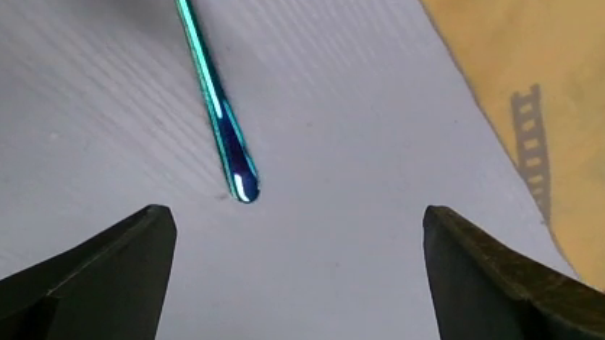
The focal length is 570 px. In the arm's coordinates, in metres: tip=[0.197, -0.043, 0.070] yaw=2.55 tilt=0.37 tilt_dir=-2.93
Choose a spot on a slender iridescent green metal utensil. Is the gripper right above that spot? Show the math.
Slender iridescent green metal utensil: pixel (240, 168)
Where the gripper would land: (254, 100)
Offset right in the image ≈ -0.007 m
Offset up in the image ≈ -0.027 m
Image right, in the arm's axes = (cos(yaw), sin(yaw)) = (cos(2.55), sin(2.55)) = (-0.830, 0.558)
Image up, in the arm's axes = (-sin(yaw), cos(yaw)) = (-0.558, -0.830)
Move = offset right × image right + offset up × image up = -0.007 × (-0.830, 0.558) + (-0.027) × (-0.558, -0.830) = (0.021, 0.019) m
New position = tip + move = (0.197, -0.043) + (0.021, 0.019) = (0.218, -0.024) m
Distance to move = √(0.021² + 0.019²) = 0.028 m
Lined up (within 0.02 m)? 0.028 ≥ 0.02, so no
